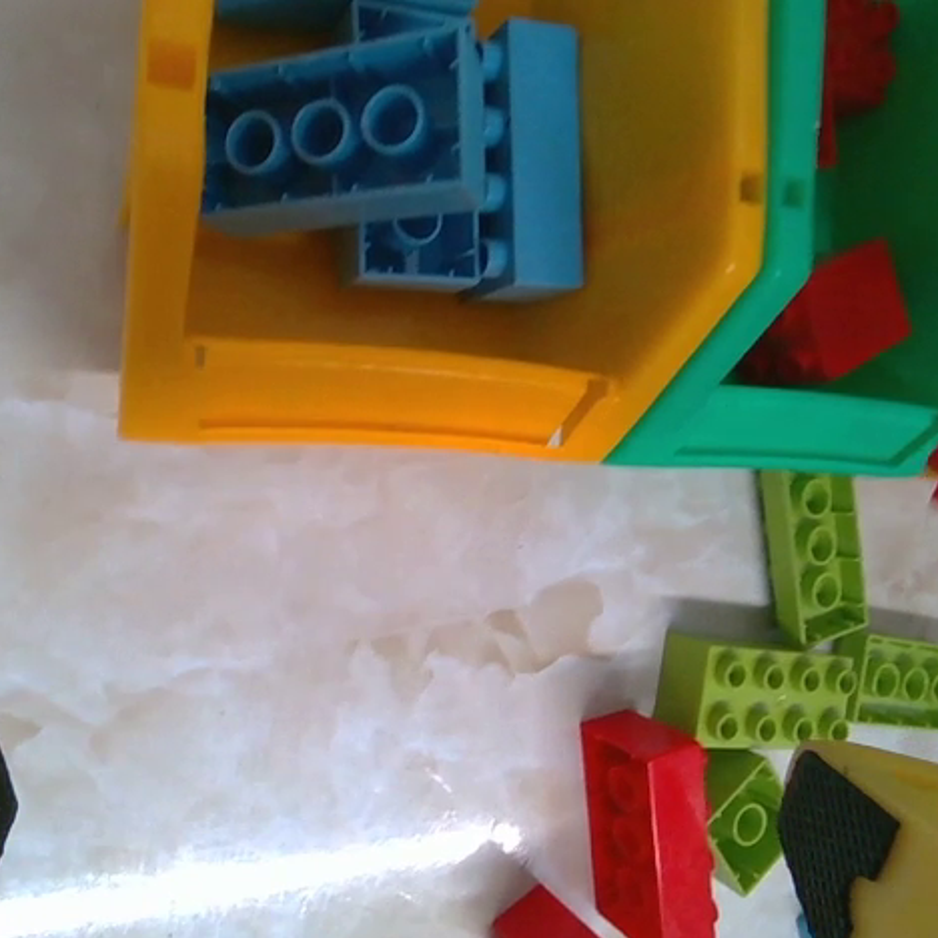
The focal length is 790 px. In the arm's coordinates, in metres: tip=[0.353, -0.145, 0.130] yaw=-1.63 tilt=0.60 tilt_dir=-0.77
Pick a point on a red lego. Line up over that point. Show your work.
Red lego: pixel (650, 832)
Where the gripper would land: (204, 619)
Offset right in the picture ~ 0.117 m
Offset up in the picture ~ -0.063 m
Picture right, in the arm's axes = (cos(yaw), sin(yaw)) = (cos(-1.63), sin(-1.63)) = (-0.059, -0.998)
Picture up, in the arm's axes = (-sin(yaw), cos(yaw)) = (0.998, -0.059)
Move = offset right * picture right + offset up * picture up = 0.117 * (-0.059, -0.998) + (-0.063) * (0.998, -0.059) = (-0.070, -0.113) m
Goal = tip + move = (0.353, -0.145) + (-0.070, -0.113) = (0.283, -0.258) m
Distance to move = sqrt((-0.070)**2 + (-0.113)**2) = 0.133 m
Lined up before moving (within 0.02 m)? 0.133 >= 0.02, so no
